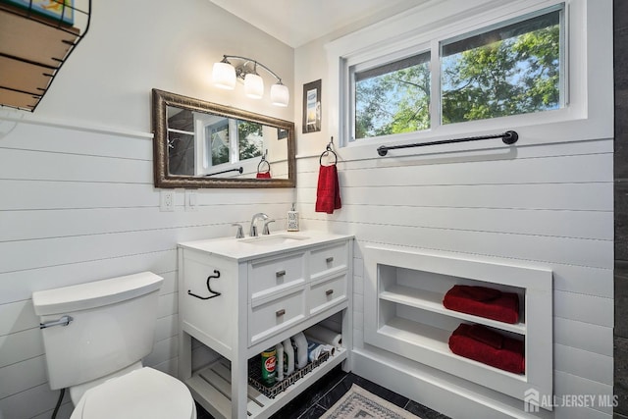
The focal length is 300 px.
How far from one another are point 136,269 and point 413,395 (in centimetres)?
171

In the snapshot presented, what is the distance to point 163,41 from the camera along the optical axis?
1632mm

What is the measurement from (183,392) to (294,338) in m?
0.79

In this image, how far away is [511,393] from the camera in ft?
4.67

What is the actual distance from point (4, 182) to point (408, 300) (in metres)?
2.00

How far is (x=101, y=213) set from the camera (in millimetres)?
1436

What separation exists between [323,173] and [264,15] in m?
1.13

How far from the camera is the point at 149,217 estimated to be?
1594 mm

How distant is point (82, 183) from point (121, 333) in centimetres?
70

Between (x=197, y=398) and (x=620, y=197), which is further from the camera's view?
(x=197, y=398)

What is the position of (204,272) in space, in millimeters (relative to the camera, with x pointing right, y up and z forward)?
(-565, -324, 1530)

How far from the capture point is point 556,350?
1361mm

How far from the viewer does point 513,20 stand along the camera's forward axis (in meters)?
1.54

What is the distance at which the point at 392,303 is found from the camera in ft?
6.65

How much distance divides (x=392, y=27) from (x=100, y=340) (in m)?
2.25

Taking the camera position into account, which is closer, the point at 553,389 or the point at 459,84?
the point at 553,389

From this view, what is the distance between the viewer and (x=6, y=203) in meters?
1.19

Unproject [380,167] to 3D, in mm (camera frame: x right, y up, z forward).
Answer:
(426, 272, 1906)

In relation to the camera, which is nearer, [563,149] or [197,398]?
[563,149]

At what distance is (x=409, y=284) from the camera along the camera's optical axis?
198 cm

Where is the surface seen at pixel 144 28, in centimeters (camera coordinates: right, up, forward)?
(-89, 95, 156)
